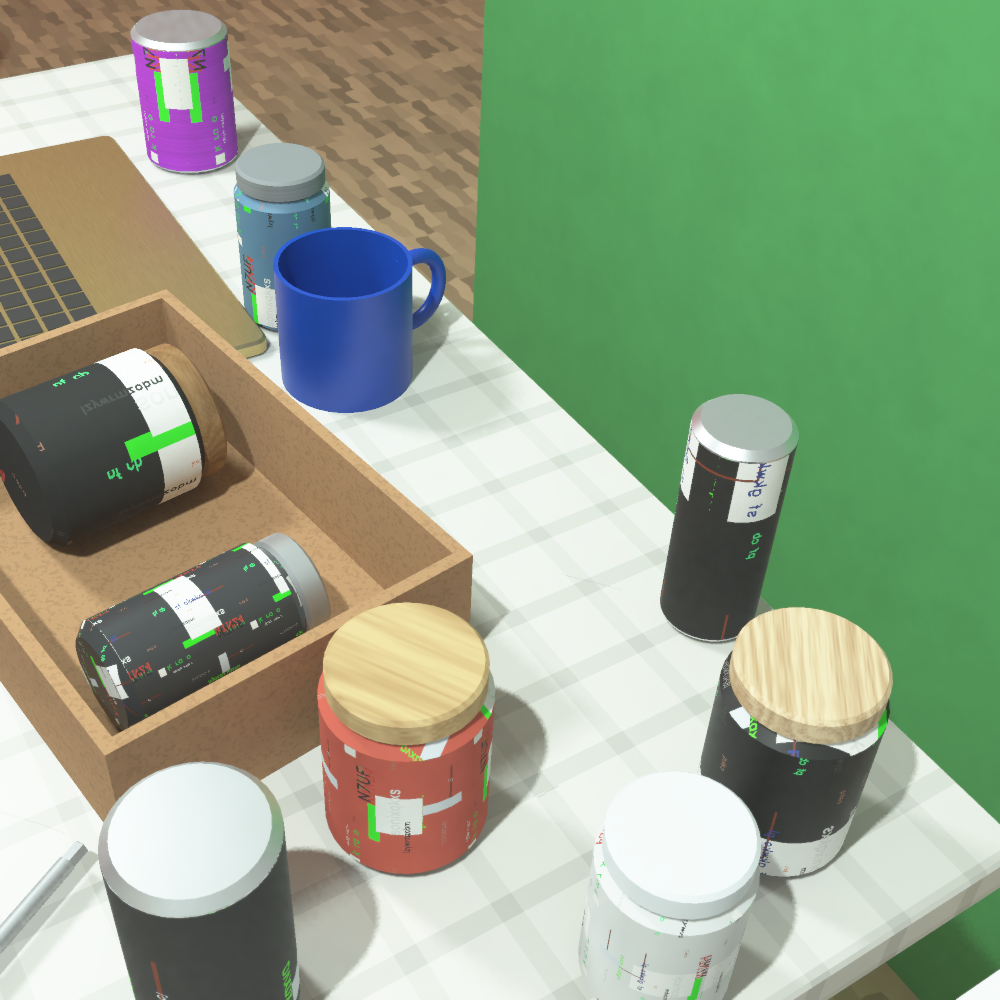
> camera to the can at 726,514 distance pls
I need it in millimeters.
666mm
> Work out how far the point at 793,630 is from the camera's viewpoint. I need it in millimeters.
586mm
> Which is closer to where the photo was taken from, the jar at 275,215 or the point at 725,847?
The point at 725,847
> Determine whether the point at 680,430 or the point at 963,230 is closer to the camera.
The point at 963,230
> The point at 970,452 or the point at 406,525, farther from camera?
The point at 970,452
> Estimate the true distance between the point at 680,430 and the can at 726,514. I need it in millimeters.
747mm
